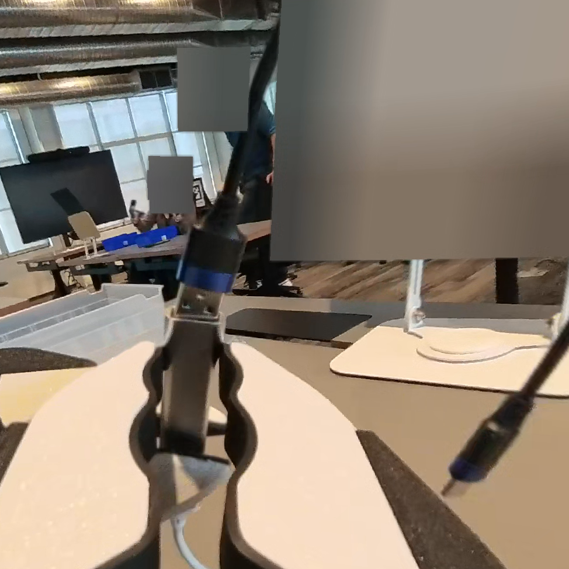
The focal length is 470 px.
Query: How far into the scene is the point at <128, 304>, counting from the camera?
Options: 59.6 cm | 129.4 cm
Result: 59.6 cm
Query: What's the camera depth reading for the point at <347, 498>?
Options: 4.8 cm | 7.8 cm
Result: 7.8 cm
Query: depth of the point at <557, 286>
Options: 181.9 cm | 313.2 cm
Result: 313.2 cm
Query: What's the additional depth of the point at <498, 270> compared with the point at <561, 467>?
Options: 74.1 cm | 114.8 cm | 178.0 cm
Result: 178.0 cm
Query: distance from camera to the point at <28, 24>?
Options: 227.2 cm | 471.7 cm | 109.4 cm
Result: 471.7 cm
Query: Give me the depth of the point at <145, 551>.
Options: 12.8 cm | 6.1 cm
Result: 6.1 cm
